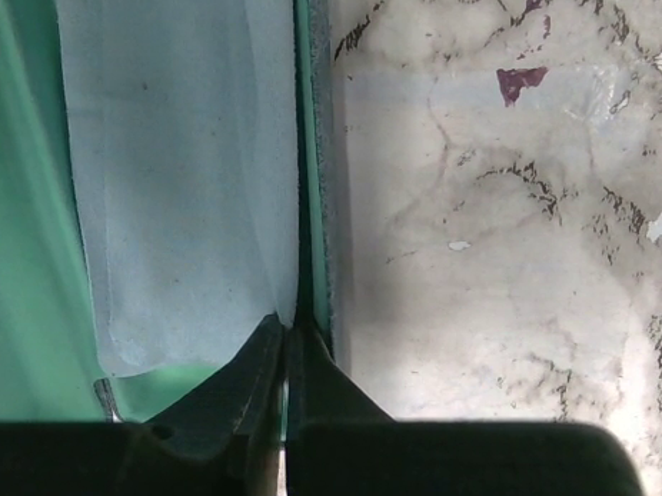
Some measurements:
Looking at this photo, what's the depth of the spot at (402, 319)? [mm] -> Roughly 147 mm
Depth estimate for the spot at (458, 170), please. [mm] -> Roughly 125 mm
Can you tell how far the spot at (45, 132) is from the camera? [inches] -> Roughly 5.4 in
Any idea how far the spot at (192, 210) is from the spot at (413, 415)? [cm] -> Roughly 8.5 cm
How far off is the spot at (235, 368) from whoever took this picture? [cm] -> Roughly 10.4 cm
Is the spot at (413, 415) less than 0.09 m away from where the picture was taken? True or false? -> False
